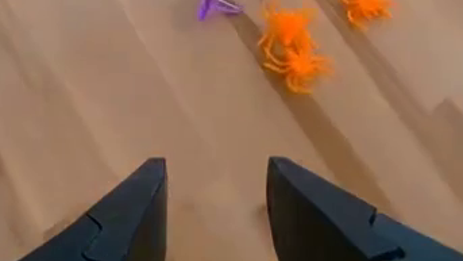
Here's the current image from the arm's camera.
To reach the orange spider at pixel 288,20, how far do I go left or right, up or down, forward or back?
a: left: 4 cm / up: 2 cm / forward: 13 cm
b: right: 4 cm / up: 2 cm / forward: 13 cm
b
